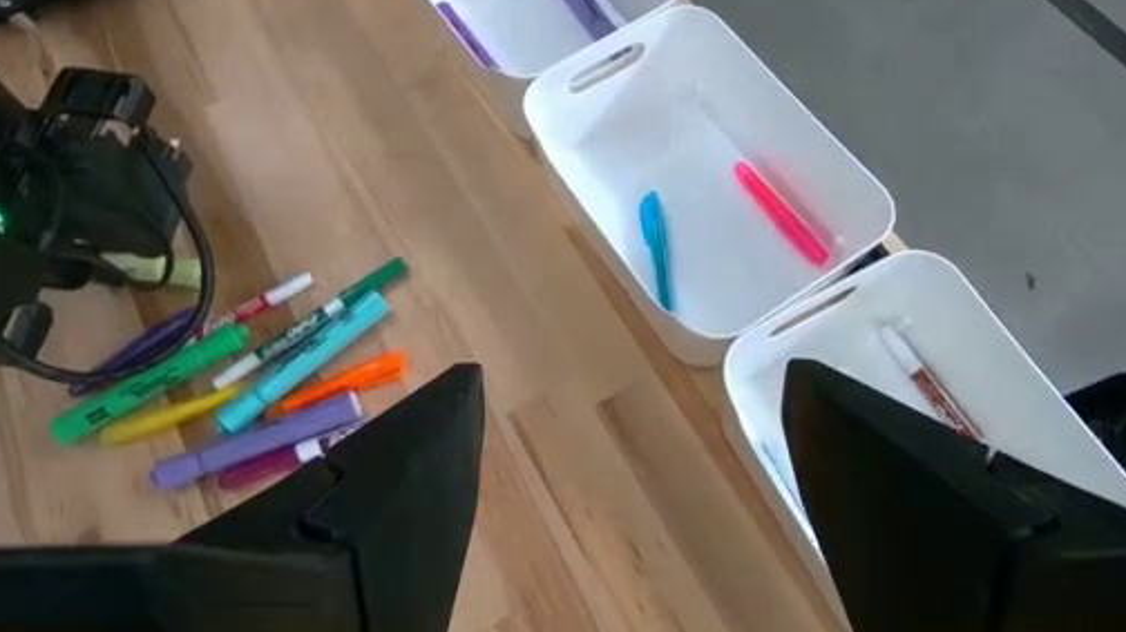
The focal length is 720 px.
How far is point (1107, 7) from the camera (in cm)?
164.7
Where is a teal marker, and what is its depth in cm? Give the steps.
Pixel: (320, 347)
Opposite edges: (220, 428), (382, 298)
Size in the image = √((382 − 220)² + (428 − 298)²) = 208 px
Actual size ≈ 11.9 cm
Depth = focal length × actual size / size in the image = 720 × 11.9 / 208 = 41.2 cm
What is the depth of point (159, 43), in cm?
56.7
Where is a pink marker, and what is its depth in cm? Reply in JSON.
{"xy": [800, 233], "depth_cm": 46.1}
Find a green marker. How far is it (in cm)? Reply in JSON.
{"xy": [121, 398], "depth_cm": 43.0}
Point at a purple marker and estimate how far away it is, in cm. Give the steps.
Pixel: (334, 414)
Opposite edges: (152, 480), (358, 405)
Size in the image = √((358 − 152)² + (480 − 405)²) = 219 px
Actual size ≈ 12.2 cm
Depth = focal length × actual size / size in the image = 720 × 12.2 / 219 = 40.1 cm
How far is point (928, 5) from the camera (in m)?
1.667
